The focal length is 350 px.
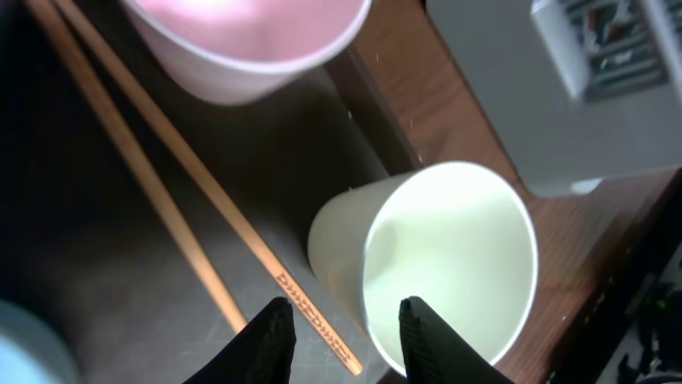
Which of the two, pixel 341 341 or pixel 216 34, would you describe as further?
pixel 341 341

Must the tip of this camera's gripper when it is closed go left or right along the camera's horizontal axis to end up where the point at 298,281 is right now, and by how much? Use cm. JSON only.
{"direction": "left", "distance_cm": 2.3}

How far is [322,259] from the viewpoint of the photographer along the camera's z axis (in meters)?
0.155

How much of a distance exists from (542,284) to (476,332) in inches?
6.09

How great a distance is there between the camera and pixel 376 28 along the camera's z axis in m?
0.203

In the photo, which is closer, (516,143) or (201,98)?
(201,98)

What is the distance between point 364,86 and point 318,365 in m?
0.155

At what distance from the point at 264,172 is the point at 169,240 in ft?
0.177

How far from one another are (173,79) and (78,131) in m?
0.045

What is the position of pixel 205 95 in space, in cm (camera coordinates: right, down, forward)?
(-6.3, -4.4, 15.6)

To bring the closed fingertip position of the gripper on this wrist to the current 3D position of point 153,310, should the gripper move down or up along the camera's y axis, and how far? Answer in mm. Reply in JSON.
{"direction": "down", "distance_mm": 20}

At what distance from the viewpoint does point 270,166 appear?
0.176 m

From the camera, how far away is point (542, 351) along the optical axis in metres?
0.262

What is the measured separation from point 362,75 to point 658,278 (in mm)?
293

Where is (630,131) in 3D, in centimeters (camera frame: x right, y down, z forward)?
(15.0, -3.2, 17.9)

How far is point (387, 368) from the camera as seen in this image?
0.203m

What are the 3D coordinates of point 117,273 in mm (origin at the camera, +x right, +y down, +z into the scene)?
(-98, 35, 149)

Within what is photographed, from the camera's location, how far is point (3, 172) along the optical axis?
13.4cm

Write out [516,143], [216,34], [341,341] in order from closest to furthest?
[216,34] → [341,341] → [516,143]

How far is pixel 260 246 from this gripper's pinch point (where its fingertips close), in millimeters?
87

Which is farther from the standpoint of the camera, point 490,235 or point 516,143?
point 516,143

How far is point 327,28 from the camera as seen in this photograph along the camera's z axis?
11.1 cm

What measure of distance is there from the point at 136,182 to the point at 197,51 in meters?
0.092

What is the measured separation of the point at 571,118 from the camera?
0.197m

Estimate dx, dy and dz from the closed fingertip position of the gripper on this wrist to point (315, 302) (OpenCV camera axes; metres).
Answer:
(-0.014, 0.025, 0.089)

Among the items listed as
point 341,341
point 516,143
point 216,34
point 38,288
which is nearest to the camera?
point 38,288

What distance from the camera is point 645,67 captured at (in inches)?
6.27
